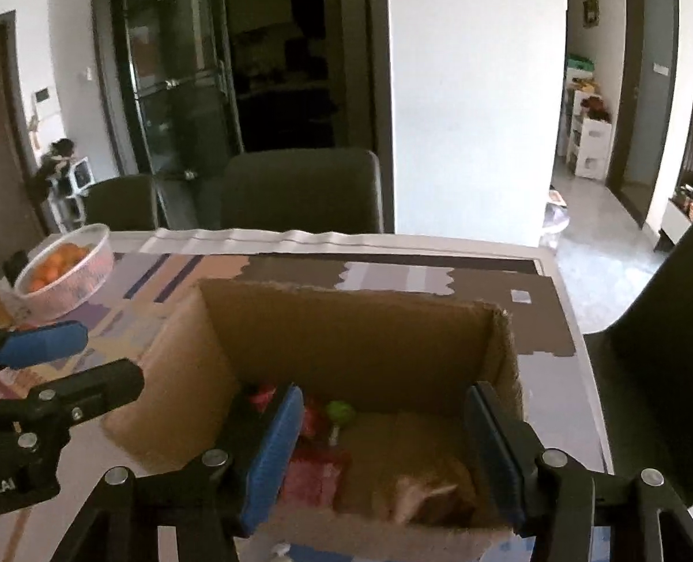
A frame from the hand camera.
Compute the depth of pixel (499, 213) in camera coordinates.
The camera sees pixel (499, 213) at a depth of 1.28 m.
What's the camera's distance to pixel (517, 68)?
Pixel (517, 68) is at a depth of 0.94 m.
What's the distance from my viewpoint to pixel (168, 195)?
The distance from the camera to pixel (168, 195) is 1.85 m.
How far is pixel (616, 86) beyond pixel (542, 233) as seen from the camera?
Pixel (616, 86) is more remote from the camera than pixel (542, 233) by 0.56 m.
which one is more distant pixel (458, 78) or pixel (674, 352)
Between pixel (458, 78) and pixel (674, 352), the one lying at greater depth is pixel (458, 78).
how far apart pixel (168, 195) and pixel (674, 352)
The actual distance between pixel (168, 195) and pixel (674, 352) is close to 2.25 m.
